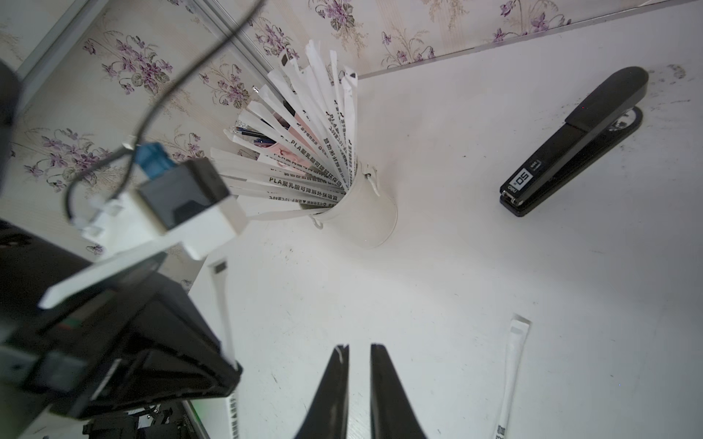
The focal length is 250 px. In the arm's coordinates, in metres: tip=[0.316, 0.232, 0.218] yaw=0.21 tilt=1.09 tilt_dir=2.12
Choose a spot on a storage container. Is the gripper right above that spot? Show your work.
Storage container: pixel (365, 212)
Where the gripper would land: (466, 367)
Error right in the image ≈ -0.068 m
Error up in the image ≈ 0.151 m
Image right, in the arm's axes = (cos(yaw), sin(yaw)) = (cos(0.21), sin(0.21)) = (0.978, 0.208)
Image up, in the arm's axes = (-sin(yaw), cos(yaw)) = (-0.208, 0.978)
Move = error right · image right + error up · image up = -0.068 · (0.978, 0.208) + 0.151 · (-0.208, 0.978) = (-0.098, 0.134) m
Goal = tip + move = (0.316, 0.232) + (-0.098, 0.134) = (0.218, 0.366) m
Length of the move = √((-0.098)² + 0.134²) = 0.166 m
Lined up (within 0.02 m)? 0.166 ≥ 0.02, so no
